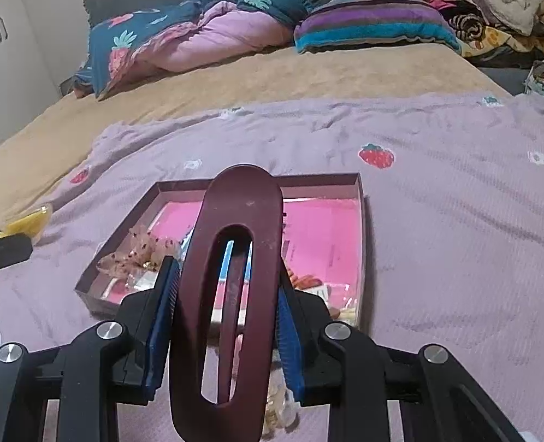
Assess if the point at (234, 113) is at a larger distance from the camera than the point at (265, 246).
yes
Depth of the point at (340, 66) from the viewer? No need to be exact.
approximately 909 millimeters
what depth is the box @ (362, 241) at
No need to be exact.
approximately 334 millimeters
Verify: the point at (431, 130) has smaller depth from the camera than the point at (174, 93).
yes
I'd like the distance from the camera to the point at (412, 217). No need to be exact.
approximately 379 millimeters
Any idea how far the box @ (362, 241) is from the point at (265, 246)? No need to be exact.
approximately 241 millimeters
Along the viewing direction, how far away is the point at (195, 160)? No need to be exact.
approximately 578 millimeters
